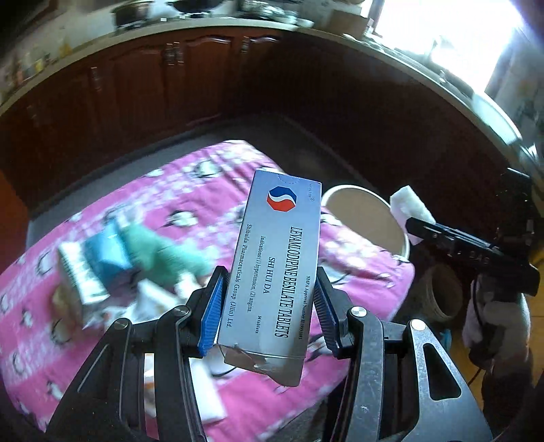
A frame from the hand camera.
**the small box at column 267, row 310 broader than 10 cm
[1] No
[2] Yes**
1

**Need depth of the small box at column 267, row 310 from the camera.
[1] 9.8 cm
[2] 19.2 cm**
1

